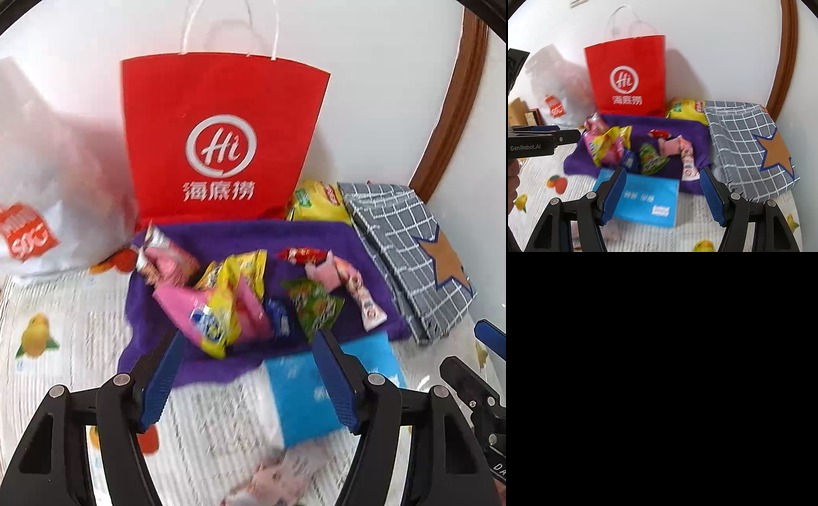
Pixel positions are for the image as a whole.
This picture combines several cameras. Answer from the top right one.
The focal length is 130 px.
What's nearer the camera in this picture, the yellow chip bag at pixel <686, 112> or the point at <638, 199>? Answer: The point at <638, 199> is nearer the lens.
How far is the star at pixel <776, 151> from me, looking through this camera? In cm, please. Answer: Its depth is about 28.5 centimetres.
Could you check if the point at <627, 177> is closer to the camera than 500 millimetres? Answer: yes
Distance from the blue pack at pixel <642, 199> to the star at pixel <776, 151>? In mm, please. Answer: roughly 382 millimetres
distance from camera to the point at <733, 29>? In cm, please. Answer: The depth is 32.2 centimetres.
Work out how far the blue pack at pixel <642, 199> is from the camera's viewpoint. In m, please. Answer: Maybe 0.190 metres.
